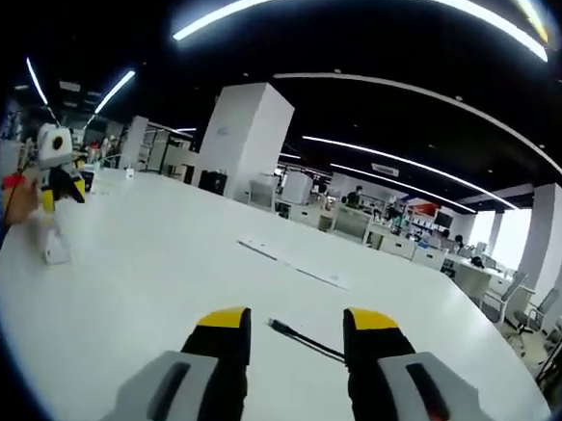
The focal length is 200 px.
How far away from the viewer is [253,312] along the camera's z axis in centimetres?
24.3

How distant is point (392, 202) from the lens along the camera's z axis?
4493mm

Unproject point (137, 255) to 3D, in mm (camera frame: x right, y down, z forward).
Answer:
(-247, 72, 277)

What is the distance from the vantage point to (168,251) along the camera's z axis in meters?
0.338

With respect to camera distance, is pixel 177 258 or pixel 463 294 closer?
pixel 177 258

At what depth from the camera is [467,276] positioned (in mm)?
1616

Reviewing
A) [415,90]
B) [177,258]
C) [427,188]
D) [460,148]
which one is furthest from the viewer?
[427,188]

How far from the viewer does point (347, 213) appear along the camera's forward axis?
7.198ft

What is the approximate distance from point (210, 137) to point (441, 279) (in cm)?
368.8

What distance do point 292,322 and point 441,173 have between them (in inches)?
213.69

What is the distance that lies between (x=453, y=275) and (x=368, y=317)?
9.405 ft

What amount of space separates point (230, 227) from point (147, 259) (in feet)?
1.209

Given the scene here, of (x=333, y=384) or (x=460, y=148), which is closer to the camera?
(x=333, y=384)

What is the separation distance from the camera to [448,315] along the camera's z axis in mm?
313

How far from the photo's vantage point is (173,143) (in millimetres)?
5798

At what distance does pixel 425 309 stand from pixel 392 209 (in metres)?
4.723

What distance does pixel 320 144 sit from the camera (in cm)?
492.1

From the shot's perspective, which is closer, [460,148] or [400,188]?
[460,148]

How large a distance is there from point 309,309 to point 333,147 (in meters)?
5.016

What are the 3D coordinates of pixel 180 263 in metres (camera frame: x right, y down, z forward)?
(-0.174, 0.088, 0.312)

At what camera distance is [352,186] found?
4732mm

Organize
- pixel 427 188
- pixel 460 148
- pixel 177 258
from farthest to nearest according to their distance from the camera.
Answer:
pixel 427 188 → pixel 460 148 → pixel 177 258

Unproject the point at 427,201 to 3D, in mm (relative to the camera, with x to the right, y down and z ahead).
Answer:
(3702, -276, 4205)
